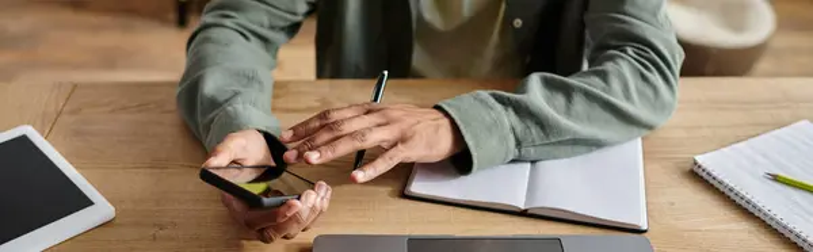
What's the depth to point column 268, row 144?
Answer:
1.49 m, roughly.
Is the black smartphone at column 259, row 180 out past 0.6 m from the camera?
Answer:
yes
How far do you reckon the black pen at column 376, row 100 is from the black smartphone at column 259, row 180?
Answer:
About 0.23 m apart.
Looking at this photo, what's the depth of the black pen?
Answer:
1.59 m.
